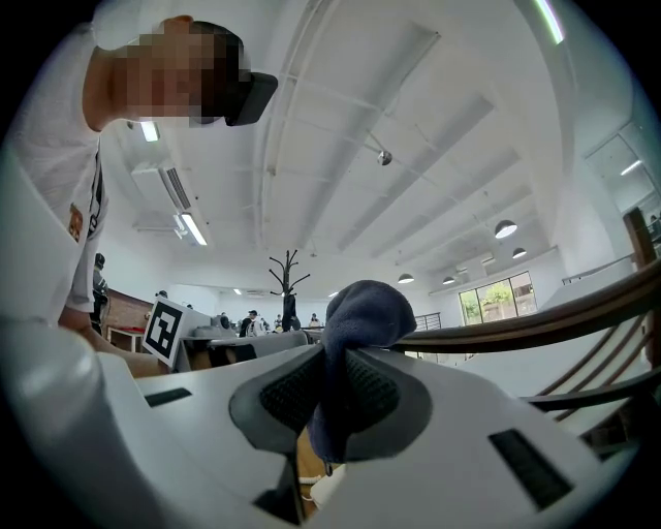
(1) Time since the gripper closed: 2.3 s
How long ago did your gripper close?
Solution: 2.3 seconds ago
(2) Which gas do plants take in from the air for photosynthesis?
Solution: Carbon dioxide
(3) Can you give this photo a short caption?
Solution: Gripper holding cloth in a bright, white-ceilinged room
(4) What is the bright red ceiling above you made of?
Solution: The ceiling is white, not bright red, and I can't be sure what it's made of.
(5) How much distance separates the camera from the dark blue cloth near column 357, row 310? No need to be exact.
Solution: 0.1 metres
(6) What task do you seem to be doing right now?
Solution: I seem to be gripping a piece of fabric and moving it near a curved wooden rail.
